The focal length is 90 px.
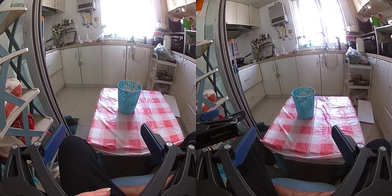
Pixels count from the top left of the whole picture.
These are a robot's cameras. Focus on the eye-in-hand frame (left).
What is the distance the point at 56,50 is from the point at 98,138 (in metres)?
1.430

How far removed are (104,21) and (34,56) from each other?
5.830 ft

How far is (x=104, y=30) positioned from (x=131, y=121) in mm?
1820

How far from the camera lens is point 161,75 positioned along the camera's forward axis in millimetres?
1034

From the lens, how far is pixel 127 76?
1.391m

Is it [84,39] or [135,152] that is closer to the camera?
[135,152]

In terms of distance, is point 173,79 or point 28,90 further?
point 173,79

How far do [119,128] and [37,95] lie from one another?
0.466 meters

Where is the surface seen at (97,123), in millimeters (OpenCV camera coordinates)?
(-3, 127, 459)

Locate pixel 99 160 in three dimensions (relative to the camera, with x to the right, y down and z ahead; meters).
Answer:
(0.005, 0.406, 0.501)

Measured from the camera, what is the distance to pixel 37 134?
0.286 meters

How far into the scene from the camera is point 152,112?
1.603 ft

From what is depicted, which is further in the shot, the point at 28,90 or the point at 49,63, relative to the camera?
the point at 49,63

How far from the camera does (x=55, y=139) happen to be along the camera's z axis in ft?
0.274

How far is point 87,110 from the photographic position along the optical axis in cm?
119.6

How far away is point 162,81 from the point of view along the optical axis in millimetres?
1042

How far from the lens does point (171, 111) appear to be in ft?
1.510

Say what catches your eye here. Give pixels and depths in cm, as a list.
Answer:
- turquoise perforated basket (128,98): 43.6 cm
- white trolley (161,81): 104.8 cm
